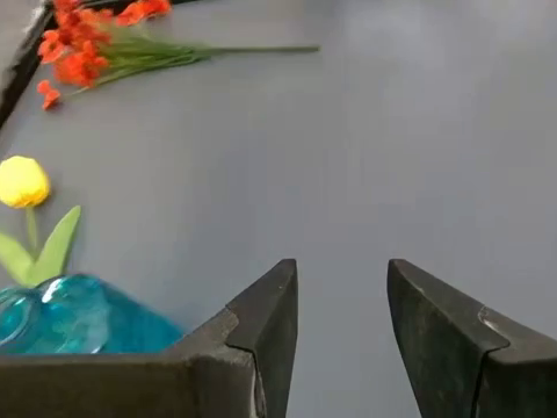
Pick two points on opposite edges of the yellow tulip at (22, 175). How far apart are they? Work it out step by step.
Real size ≈ 4.7 cm
Opposite edges: (22, 156), (22, 207)
Size in the image = 207 − 156 = 51 px
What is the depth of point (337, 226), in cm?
27.4
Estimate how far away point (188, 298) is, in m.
0.263
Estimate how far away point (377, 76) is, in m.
0.352
